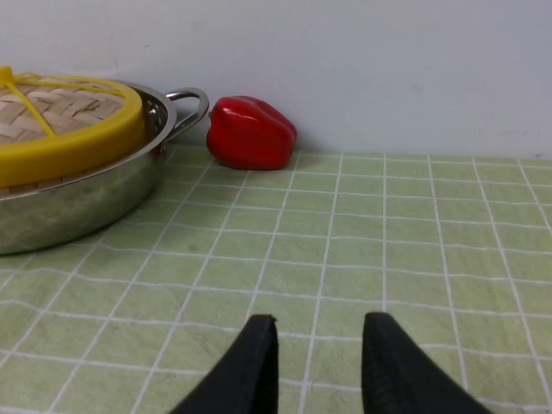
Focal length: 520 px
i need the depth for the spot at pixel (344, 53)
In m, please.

0.474 meters

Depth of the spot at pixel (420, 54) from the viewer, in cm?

46.2 centimeters

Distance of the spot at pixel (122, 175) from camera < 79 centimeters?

yep

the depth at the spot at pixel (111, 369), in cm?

28.6 centimeters

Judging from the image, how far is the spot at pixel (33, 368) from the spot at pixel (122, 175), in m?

0.145 meters

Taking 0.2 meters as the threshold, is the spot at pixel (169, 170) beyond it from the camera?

yep

